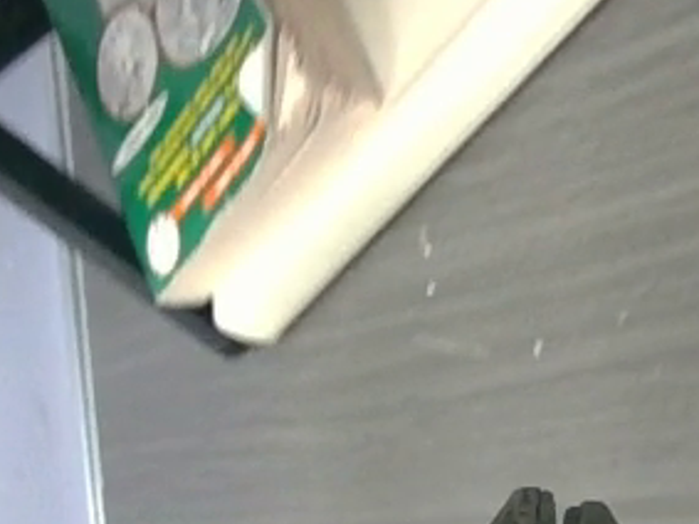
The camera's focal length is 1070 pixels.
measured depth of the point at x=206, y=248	43 cm.
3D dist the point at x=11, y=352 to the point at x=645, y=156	42 cm.
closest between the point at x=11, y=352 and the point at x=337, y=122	The point at x=337, y=122.
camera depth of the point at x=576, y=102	36 cm.
